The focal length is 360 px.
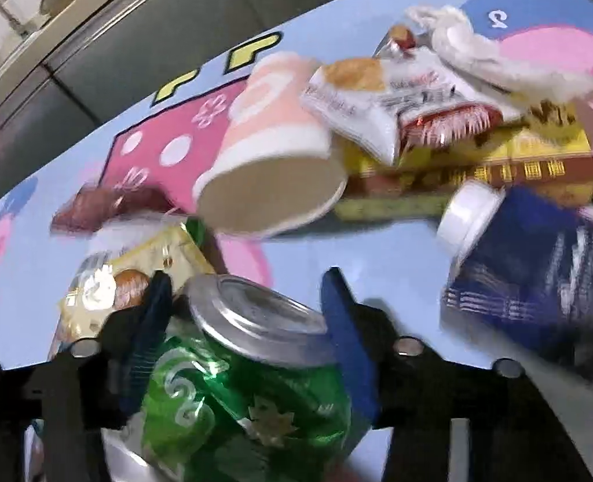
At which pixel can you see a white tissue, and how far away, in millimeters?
[491, 58], 121 millimeters

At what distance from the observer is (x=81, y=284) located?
15.3cm

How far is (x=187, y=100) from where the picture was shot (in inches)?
11.25

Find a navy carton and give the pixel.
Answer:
[590, 301]

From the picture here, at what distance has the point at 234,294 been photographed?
0.117 meters

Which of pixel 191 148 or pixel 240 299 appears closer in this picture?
pixel 240 299

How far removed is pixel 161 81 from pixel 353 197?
2.004 feet

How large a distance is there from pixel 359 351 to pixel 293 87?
11.6 cm

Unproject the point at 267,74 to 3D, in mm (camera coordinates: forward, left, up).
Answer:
(164, 13, 83)

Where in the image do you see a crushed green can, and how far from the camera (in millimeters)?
[242,411], 108 millimeters

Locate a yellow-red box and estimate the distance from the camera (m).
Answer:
[503,168], 0.121 m

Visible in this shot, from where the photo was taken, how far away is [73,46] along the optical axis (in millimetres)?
475

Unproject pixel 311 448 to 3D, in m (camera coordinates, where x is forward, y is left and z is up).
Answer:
(0.109, -0.008, -0.072)

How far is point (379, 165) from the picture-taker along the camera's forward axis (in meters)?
0.143

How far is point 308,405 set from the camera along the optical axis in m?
0.111

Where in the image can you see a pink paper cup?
[271,162]

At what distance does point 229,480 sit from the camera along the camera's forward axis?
0.100 meters

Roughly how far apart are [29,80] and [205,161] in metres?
0.539

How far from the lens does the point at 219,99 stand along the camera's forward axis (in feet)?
0.865

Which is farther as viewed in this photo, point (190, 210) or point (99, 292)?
point (190, 210)

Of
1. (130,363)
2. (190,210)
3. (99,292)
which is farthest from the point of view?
(190,210)

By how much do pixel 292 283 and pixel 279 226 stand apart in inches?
1.09
